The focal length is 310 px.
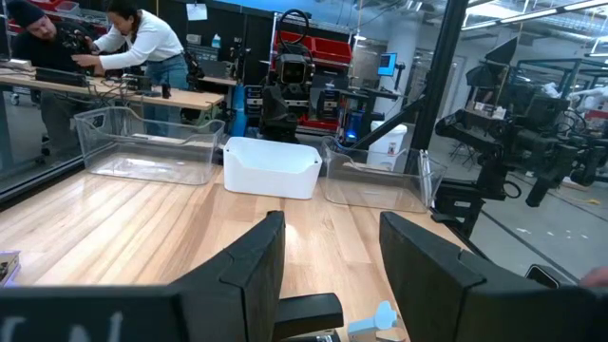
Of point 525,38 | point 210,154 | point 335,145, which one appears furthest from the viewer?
point 525,38

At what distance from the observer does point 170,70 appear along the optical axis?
2.445 m

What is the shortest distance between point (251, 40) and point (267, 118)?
4.526 m

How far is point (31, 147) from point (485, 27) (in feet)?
18.153

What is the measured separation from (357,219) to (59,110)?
9.440ft

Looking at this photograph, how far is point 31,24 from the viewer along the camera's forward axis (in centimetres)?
211.5

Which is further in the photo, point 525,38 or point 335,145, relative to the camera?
point 525,38

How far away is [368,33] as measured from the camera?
14.925 ft

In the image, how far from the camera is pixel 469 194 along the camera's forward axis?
82.3 cm

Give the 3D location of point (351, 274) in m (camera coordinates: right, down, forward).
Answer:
(0.062, 0.135, 0.417)

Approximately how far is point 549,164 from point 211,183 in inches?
30.78

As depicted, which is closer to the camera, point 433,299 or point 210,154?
point 433,299

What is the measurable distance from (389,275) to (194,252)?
1.193 feet

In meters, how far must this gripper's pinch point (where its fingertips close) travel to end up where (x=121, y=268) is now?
0.346

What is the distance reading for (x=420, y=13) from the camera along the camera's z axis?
4.451 metres

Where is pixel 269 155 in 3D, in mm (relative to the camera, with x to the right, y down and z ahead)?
(-85, -44, 709)

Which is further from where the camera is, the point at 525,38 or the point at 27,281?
the point at 525,38

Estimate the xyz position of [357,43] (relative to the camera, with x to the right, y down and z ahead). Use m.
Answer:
(0.766, -1.962, 4.588)

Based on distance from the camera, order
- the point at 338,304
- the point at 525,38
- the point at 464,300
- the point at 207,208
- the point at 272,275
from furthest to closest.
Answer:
the point at 525,38, the point at 207,208, the point at 338,304, the point at 272,275, the point at 464,300

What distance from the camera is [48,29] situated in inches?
85.65

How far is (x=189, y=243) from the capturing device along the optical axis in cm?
42.1

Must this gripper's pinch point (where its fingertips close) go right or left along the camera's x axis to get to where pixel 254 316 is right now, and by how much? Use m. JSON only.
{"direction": "left", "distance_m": 0.021}

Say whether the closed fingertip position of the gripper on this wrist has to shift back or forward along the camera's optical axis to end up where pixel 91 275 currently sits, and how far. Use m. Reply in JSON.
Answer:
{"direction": "forward", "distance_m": 0.226}

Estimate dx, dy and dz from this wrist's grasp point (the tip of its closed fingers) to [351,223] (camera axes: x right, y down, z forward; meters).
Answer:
(0.071, 0.071, 0.451)

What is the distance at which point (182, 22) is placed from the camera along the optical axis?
4403mm

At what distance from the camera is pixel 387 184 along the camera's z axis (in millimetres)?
627

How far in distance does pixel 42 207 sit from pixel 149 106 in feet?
6.172
